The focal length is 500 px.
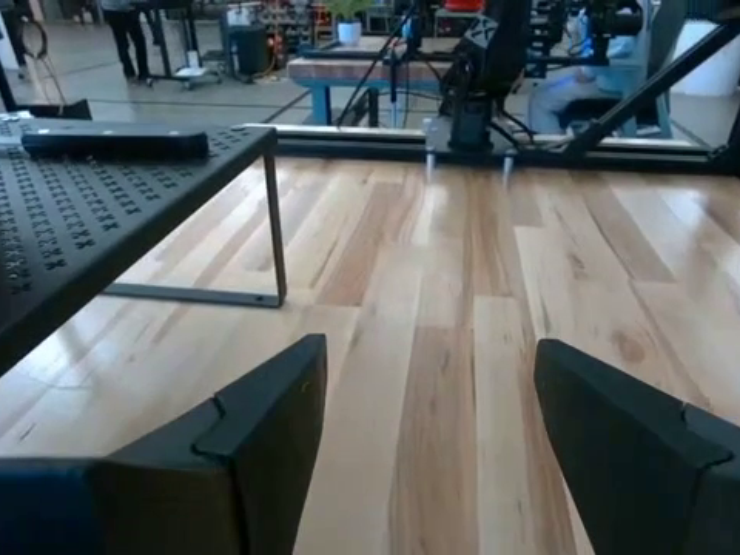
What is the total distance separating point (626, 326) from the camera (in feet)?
1.210

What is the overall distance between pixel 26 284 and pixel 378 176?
52.5 cm

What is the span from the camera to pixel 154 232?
0.221 meters

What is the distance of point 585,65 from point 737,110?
1068 millimetres

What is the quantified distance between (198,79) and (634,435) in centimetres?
477.0

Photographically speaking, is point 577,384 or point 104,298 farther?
point 104,298

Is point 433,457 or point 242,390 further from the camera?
point 433,457

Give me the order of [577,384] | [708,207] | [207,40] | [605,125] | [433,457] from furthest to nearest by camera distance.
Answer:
[207,40]
[605,125]
[708,207]
[433,457]
[577,384]

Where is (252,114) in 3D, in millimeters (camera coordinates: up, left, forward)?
(1035, 747, 3215)

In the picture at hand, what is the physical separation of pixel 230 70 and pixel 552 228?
14.883 feet

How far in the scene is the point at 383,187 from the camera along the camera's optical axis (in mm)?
630

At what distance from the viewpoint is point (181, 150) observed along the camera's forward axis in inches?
11.60

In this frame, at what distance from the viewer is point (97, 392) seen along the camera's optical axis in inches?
12.84

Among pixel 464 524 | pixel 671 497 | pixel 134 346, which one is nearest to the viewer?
pixel 671 497

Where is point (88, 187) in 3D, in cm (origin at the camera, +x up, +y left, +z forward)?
(4.5, 14.1, 25.5)

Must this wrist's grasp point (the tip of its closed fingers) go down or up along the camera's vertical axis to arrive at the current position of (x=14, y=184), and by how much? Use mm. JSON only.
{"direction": "up", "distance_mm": 68}

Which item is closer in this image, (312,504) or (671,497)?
(671,497)

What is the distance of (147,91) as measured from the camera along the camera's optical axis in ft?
12.695

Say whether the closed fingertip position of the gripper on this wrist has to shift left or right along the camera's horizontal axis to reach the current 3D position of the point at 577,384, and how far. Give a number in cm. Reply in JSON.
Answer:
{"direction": "right", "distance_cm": 2.2}

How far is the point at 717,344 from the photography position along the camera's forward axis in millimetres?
345

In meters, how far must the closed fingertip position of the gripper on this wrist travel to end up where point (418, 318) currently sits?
0.279

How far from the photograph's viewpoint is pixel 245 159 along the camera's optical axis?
31.0cm

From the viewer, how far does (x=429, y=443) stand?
0.922 ft

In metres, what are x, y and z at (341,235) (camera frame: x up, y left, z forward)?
(0.043, 0.029, 0.515)

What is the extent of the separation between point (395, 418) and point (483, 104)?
1.670 ft

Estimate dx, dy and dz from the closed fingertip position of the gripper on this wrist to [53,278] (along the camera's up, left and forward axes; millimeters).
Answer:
(20, 124, 67)

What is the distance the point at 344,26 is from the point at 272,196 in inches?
65.36
